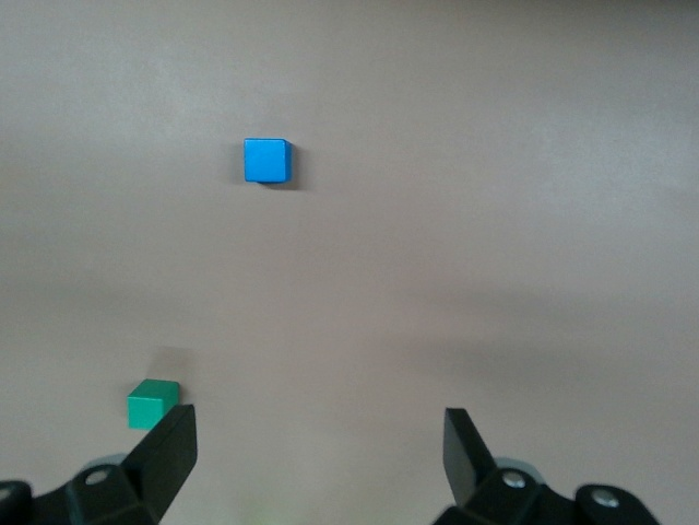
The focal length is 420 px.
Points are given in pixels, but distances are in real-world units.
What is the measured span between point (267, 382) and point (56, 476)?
36.4 cm

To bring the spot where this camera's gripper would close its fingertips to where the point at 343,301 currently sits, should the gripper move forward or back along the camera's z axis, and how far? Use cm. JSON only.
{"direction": "forward", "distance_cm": 41.3}

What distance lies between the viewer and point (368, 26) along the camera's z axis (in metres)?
0.507

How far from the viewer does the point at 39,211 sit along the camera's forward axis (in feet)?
1.822

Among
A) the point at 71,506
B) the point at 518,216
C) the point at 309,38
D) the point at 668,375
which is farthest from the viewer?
the point at 668,375

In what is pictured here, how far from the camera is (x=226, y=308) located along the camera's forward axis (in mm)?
581

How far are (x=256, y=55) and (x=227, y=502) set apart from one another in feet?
2.096

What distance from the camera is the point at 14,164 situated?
0.543 m

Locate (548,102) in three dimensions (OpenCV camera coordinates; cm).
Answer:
(24.5, -20.2, 52.3)

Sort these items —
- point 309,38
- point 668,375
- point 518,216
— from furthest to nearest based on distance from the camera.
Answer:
point 668,375, point 518,216, point 309,38

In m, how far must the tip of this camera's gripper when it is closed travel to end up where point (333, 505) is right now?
0.570

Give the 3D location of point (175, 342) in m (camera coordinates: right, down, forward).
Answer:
(-0.249, 0.110, 0.591)

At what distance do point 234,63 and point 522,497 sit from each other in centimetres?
54.8

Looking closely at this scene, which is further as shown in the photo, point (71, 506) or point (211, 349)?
point (211, 349)

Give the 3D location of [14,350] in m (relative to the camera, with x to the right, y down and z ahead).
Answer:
(-0.480, 0.123, 0.595)

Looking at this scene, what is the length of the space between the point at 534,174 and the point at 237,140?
38.2cm

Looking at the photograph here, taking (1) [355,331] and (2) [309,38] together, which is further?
(1) [355,331]

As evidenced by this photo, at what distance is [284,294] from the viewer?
57.6 cm

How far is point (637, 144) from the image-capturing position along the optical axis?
1.745 feet

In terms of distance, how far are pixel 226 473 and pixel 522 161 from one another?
61.1cm

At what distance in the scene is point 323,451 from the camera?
0.623m

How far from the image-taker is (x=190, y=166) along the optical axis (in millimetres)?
543

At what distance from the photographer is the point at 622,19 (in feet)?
1.650

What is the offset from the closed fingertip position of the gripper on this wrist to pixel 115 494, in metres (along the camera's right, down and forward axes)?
(-0.046, -0.004, -0.063)

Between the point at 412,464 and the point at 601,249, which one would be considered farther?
the point at 412,464

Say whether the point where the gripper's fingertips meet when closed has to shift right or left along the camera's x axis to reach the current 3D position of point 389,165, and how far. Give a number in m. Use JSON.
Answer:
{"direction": "right", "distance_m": 0.058}

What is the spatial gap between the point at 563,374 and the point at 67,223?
0.711 m
